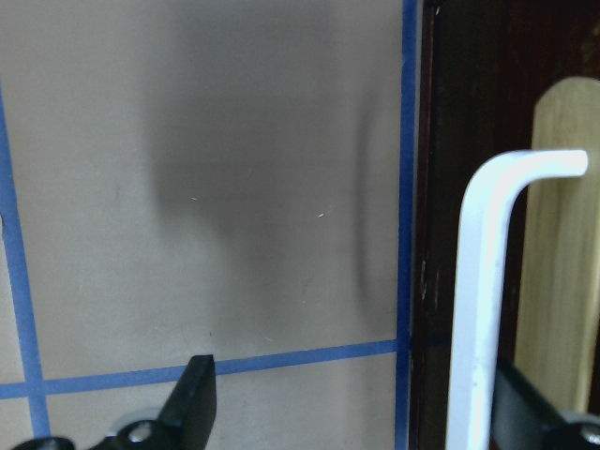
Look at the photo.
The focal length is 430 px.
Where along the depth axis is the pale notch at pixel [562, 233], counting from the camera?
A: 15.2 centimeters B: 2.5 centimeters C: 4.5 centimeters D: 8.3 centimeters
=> A
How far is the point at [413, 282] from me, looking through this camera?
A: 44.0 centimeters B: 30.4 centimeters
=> B
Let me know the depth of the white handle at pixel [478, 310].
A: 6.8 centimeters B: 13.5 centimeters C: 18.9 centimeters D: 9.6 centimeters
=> B
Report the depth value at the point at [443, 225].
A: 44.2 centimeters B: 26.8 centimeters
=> B
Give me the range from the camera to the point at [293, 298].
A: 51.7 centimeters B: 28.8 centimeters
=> B
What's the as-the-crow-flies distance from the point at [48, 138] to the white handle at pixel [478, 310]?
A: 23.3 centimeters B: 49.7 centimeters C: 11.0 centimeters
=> A
